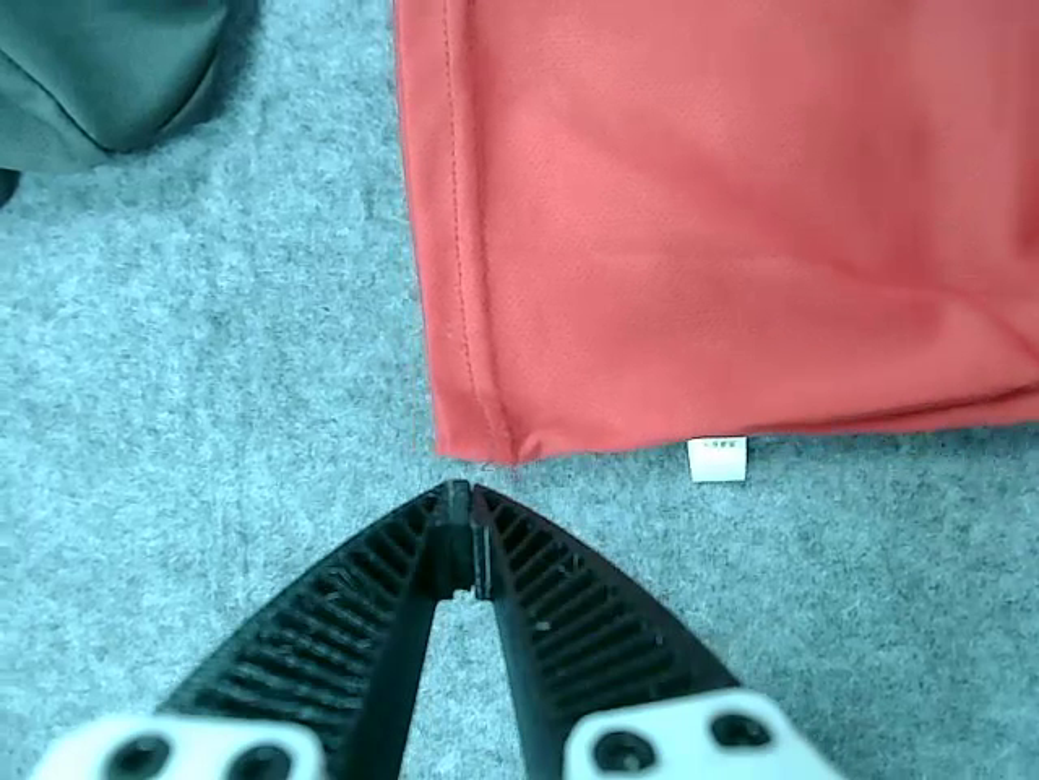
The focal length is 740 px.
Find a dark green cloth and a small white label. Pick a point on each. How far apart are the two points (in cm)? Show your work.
Dark green cloth: pixel (112, 67), depth ≈ 17.7 cm
Small white label: pixel (716, 460), depth ≈ 20.2 cm
Difference in the image plane ≈ 18.0 cm
Depth difference = 20.2 - 17.7 = 2.5 cm
Distance = sqrt(difference in the image plane^2 + depth difference^2) = sqrt(18.0^2 + 2.5^2) = 18.2 cm
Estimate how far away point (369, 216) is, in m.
0.201
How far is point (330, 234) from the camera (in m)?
0.202
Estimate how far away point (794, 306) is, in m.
0.191
